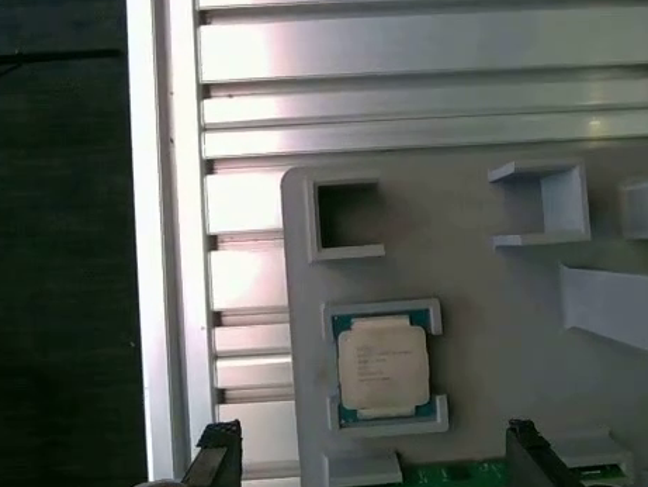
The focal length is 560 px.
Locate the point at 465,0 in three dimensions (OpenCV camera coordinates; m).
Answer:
(0.077, -0.131, 0.293)

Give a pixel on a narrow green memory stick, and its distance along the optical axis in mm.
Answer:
(456, 476), 274 mm

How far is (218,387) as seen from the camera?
296 millimetres

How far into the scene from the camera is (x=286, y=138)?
29.4 centimetres

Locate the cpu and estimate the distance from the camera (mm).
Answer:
[383, 363], 272 mm

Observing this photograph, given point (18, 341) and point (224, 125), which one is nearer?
point (224, 125)

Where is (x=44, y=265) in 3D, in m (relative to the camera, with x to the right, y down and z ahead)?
(-0.570, 0.043, 1.150)

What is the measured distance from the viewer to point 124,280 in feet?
3.77

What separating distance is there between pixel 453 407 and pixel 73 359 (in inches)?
41.07

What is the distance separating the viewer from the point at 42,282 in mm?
1149

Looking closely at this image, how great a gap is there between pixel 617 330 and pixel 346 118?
0.16 m

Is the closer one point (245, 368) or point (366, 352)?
point (366, 352)

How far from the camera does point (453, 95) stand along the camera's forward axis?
293 millimetres

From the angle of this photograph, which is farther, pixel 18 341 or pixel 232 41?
pixel 18 341

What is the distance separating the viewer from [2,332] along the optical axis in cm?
114.8

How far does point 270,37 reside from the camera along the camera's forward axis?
0.961 ft

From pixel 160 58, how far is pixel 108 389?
1000mm

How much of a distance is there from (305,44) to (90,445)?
109.6 centimetres

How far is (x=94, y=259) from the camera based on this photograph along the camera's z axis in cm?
115.0
